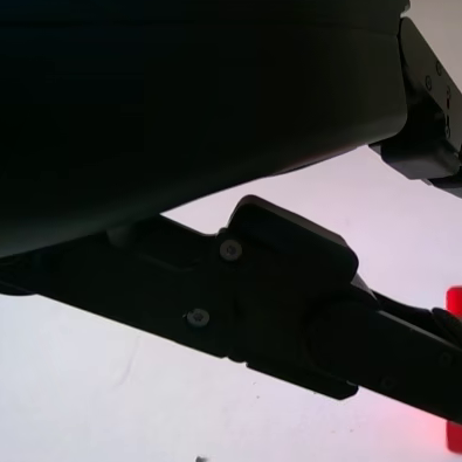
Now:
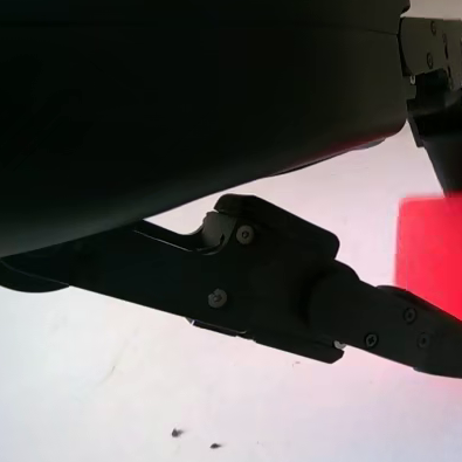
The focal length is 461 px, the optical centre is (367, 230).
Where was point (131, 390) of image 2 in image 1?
[147, 406]
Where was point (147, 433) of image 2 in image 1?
[170, 458]
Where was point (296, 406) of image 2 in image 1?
[316, 446]
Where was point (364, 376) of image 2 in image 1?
[380, 421]
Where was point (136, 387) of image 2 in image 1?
[152, 404]
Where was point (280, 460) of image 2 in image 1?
out of view
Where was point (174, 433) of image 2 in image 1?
[198, 460]
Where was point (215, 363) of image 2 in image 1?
[232, 387]
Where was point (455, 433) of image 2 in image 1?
out of view
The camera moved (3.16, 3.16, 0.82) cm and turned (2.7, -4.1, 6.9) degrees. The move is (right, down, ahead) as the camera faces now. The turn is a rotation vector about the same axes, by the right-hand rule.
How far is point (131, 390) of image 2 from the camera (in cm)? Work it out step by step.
Same point in image 1: (147, 406)
Lens distortion: small
Corrected for the turn = (147, 406) rotated by (-2.7, 4.1, -6.9) degrees = (206, 449)
Disparity in x = 206 - 131 = 75 px
Pixels from centre = 206 - 367 = -161 px
Depth = (focal length × move right - pixels from centre × move ahead) / disparity = (461 × 3.16 - (-161) × 0.82) / 75 = (1456.76 - (-132.02)) / 75 = 1588.78 / 75 = 21.2 cm
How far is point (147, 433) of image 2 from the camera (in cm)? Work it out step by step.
Same point in image 1: (170, 458)
Lens distortion: small
Corrected for the turn = (170, 458) rotated by (-2.7, 4.1, -6.9) degrees = (233, 500)
Disparity in x = 233 - 147 = 86 px
Pixels from centre = 233 - 367 = -134 px
Depth = (focal length × move right - pixels from centre × move ahead) / disparity = (461 × 3.16 - (-134) × 0.82) / 86 = (1456.76 - (-109.88)) / 86 = 1566.64 / 86 = 18.2 cm
